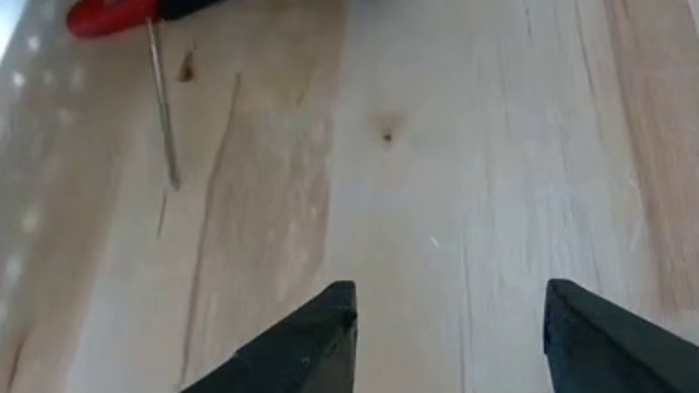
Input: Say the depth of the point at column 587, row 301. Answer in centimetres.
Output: That's 9.2 cm.
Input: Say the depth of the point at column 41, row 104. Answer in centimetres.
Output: That's 28.4 cm.
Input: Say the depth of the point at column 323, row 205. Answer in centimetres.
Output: That's 20.9 cm.
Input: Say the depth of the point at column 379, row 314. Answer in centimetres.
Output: That's 18.3 cm.
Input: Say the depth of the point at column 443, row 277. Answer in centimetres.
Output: That's 18.2 cm.
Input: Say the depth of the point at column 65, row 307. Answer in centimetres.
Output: That's 22.2 cm.
